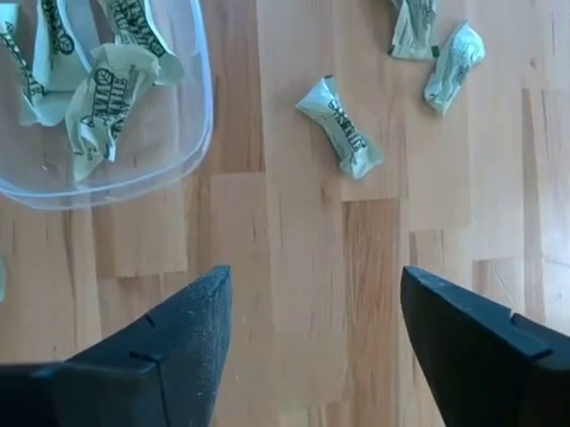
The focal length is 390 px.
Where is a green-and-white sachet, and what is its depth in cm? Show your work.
Pixel: (359, 153)
Endpoints: (312, 89), (371, 169)
Apparent span = √((371 - 312)² + (169 - 89)²) = 99 px
Actual span ≈ 5.7 cm
Depth = focal length · actual span / apparent span = 390 · 5.7 / 99 = 22.5 cm
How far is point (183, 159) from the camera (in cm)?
19.7
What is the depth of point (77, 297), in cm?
18.6
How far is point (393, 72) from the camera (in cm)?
22.8
